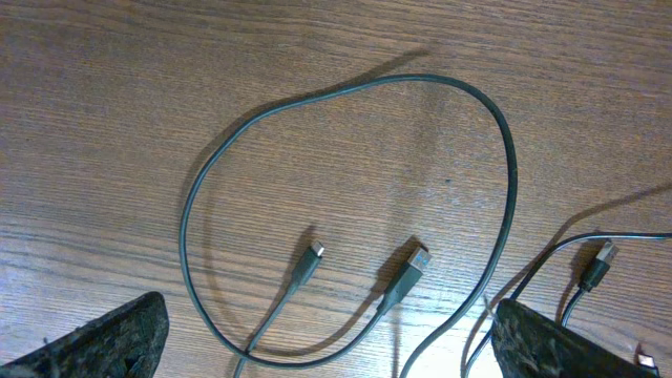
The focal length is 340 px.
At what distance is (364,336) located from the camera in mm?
231

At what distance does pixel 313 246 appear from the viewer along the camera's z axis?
0.225m

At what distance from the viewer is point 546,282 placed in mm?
227

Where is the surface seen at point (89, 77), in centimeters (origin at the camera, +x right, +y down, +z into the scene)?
(-15.6, -7.1, 21.6)

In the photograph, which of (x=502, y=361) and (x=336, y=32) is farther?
(x=336, y=32)

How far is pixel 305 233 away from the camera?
0.225m

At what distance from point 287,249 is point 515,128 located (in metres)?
0.167

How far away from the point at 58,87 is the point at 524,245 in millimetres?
320

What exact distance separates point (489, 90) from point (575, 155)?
0.071 m

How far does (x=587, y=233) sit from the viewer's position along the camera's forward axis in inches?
8.78

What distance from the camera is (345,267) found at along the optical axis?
0.227 m

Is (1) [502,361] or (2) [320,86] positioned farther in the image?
(2) [320,86]

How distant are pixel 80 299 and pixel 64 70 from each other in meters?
0.152

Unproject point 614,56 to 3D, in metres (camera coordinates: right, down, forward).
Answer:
(0.176, -0.083, 0.211)

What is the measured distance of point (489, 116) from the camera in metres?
0.216

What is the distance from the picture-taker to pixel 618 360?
0.204ft
